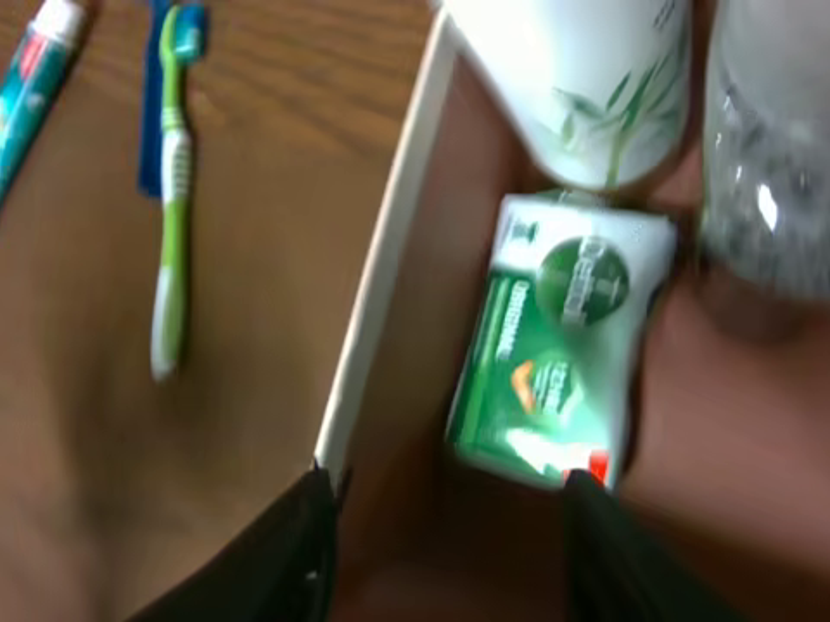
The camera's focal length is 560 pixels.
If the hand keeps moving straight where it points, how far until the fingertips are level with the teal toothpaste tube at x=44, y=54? 0.259 m
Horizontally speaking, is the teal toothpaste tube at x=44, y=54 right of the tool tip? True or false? false
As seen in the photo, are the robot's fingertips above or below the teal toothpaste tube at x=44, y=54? below
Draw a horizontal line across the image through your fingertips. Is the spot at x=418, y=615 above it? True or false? false
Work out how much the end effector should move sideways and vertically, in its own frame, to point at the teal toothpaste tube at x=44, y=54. 0.221 m left and 0.072 m up
